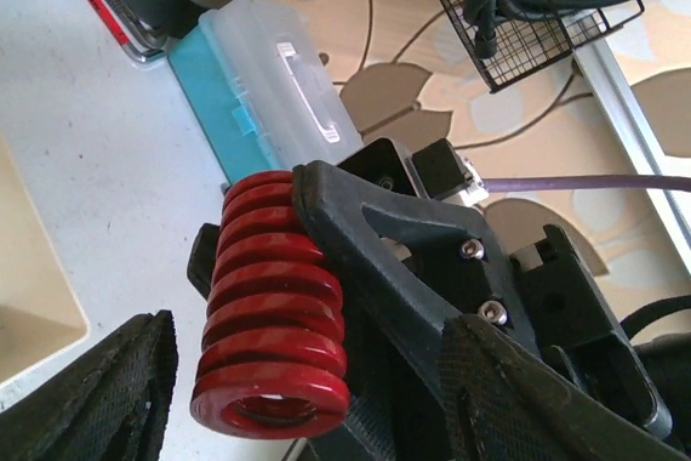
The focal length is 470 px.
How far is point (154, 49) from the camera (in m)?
0.540
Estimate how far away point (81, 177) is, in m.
0.407
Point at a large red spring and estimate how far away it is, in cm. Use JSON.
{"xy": [272, 369], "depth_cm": 8.2}
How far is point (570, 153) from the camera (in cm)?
53.8
